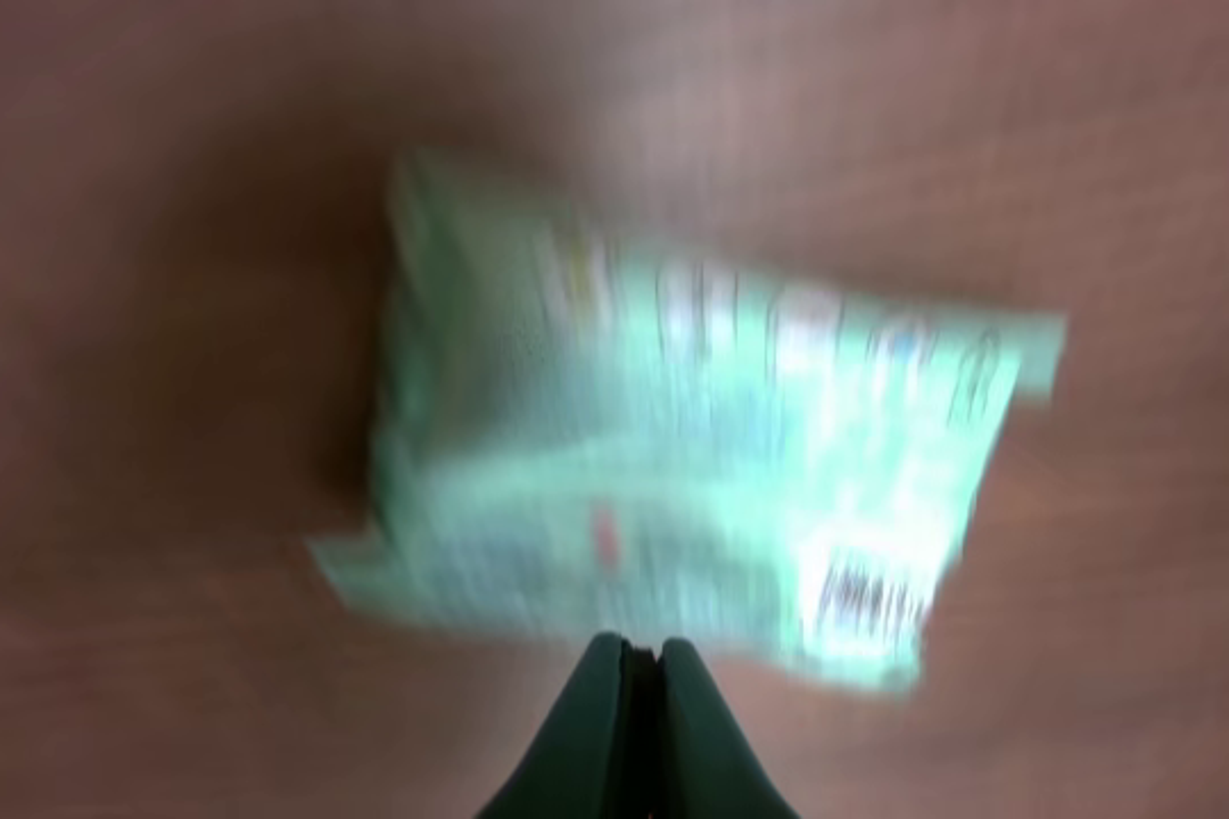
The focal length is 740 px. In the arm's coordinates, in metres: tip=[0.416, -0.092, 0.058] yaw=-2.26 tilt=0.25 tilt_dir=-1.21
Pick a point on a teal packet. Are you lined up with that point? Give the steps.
Teal packet: pixel (688, 431)
Going straight down, the gripper lands at: (605, 532)
Error right in the image ≈ 0.015 m
Error up in the image ≈ 0.019 m
Image right, in the arm's axes = (cos(yaw), sin(yaw)) = (cos(-2.26), sin(-2.26)) = (-0.636, -0.772)
Image up, in the arm's axes = (-sin(yaw), cos(yaw)) = (0.772, -0.636)
Move = error right × image right + error up × image up = 0.015 × (-0.636, -0.772) + 0.019 × (0.772, -0.636) = (0.005, -0.024) m
New position = tip + move = (0.416, -0.092) + (0.005, -0.024) = (0.421, -0.116) m
Length of the move = √(0.005² + (-0.024)²) = 0.025 m
Lined up (within 0.02 m)? 0.025 ≥ 0.02, so no
